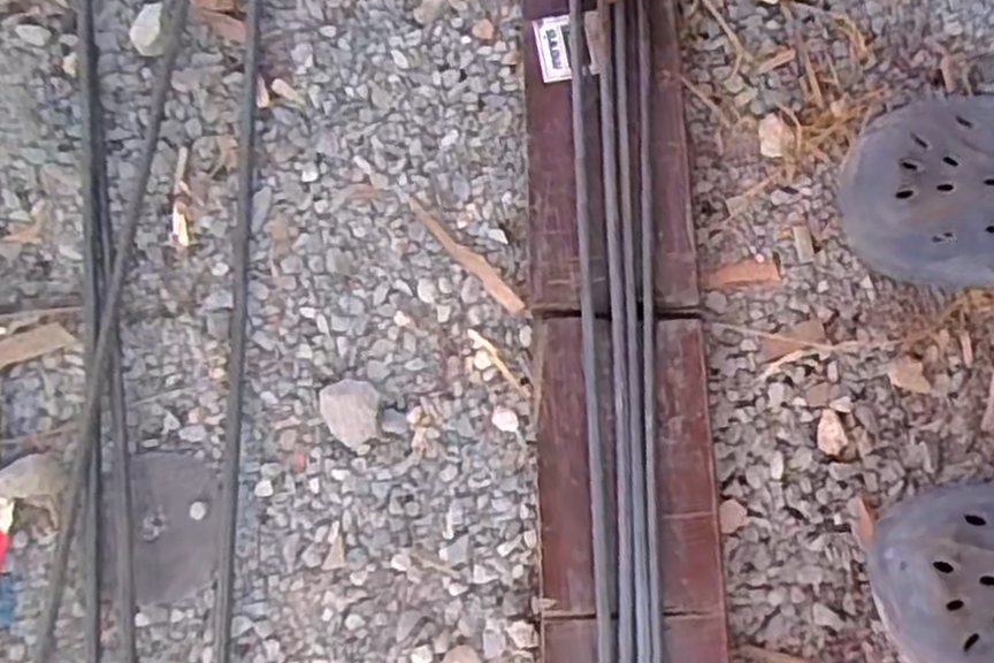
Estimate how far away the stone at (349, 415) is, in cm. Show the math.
Edge pixels: (352, 379), (352, 450)
Physical span ≈ 3.8 cm
Apparent span = 450 - 379 = 71 px
Focal length ≈ 850 px
Distance = focal length * physical span / apparent span = 850 * 3.8 / 71 = 45.5 cm
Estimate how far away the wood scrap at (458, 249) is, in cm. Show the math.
Edge pixels: (406, 197), (523, 312)
Physical span ≈ 9.3 cm
Apparent span = sqrt((523 - 406)^2 + (312 - 197)^2) = 164 px
Distance = focal length * physical span / apparent span = 850 * 9.3 / 164 = 48.2 cm
